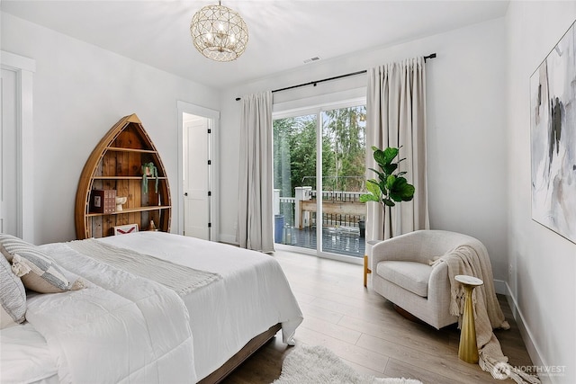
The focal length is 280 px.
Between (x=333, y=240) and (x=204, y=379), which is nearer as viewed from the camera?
(x=204, y=379)

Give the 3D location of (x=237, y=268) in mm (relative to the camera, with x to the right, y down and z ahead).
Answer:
(-317, 477, 1721)

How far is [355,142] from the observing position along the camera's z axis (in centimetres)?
389

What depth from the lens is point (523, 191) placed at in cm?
213

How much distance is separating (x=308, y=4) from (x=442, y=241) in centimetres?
256

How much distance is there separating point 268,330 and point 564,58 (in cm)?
220

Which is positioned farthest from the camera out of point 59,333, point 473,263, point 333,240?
point 333,240

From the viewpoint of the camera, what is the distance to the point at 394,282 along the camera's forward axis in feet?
7.92

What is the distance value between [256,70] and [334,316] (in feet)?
11.7

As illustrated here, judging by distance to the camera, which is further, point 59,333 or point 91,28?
point 91,28

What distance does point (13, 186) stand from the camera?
2826 mm

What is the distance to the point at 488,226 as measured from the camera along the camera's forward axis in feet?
9.68

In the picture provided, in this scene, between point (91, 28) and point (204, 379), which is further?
point (91, 28)

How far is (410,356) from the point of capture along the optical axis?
187 cm

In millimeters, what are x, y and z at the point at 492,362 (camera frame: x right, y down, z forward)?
(1301, 1087, 1754)

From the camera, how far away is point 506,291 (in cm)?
282

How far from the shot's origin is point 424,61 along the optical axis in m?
3.22

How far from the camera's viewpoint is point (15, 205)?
285 cm

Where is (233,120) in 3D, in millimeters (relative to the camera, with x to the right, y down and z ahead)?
(-977, -1276, 4953)

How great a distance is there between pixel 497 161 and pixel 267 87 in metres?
3.33

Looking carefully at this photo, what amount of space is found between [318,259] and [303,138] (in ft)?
6.16

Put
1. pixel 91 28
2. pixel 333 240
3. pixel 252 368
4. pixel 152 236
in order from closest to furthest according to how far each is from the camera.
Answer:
pixel 252 368 → pixel 152 236 → pixel 91 28 → pixel 333 240

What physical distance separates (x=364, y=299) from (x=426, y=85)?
8.31 feet
